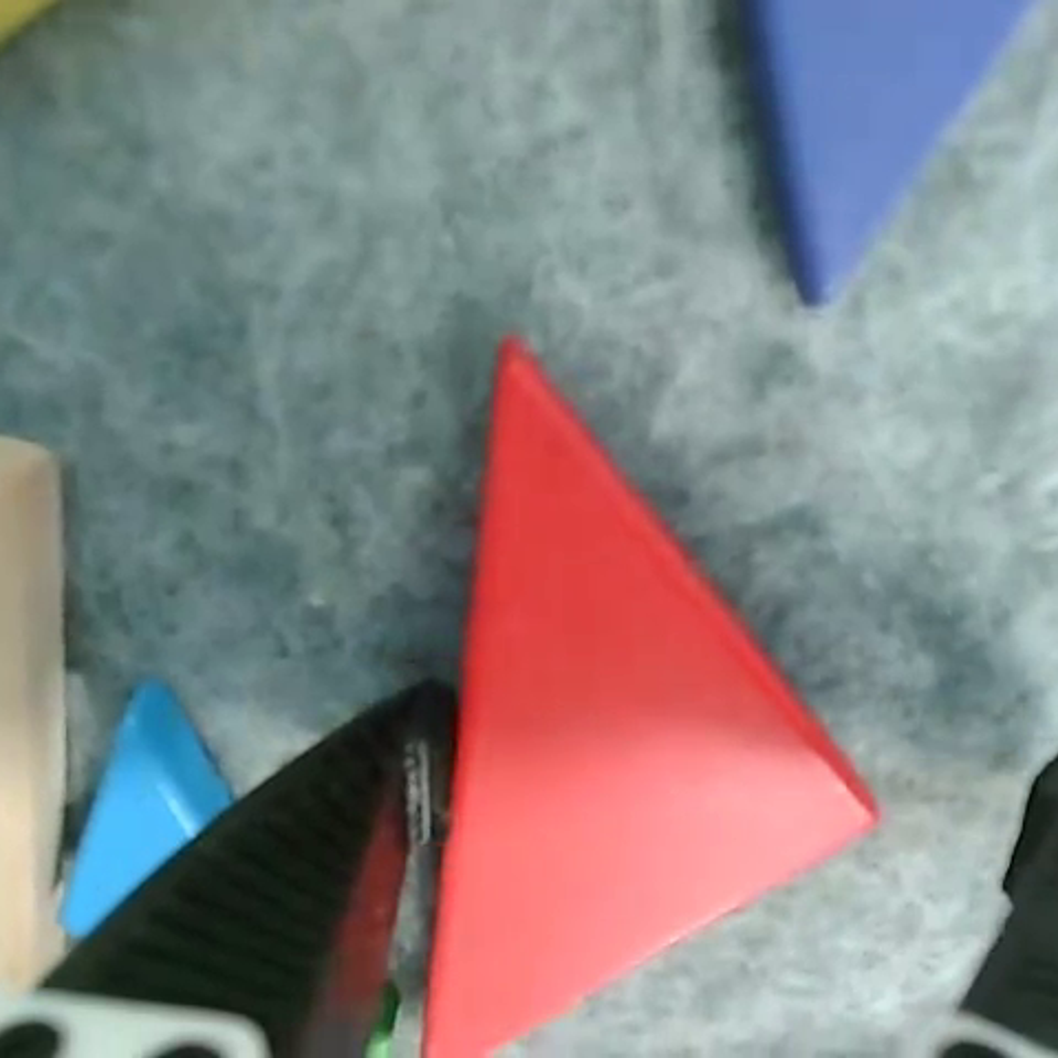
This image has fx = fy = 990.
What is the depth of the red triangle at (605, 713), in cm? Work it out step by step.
Physical size ~ 3.9 cm
Edges: (463, 698), (827, 738)
Size in pixels = sqrt((827 - 463)**2 + (738 - 698)**2) = 366 px
Depth = focal length * physical size / size in pixels = 990 * 3.9 / 366 = 10.5 cm
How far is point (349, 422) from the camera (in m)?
0.104
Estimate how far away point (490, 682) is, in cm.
10.3
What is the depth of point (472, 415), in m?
0.103
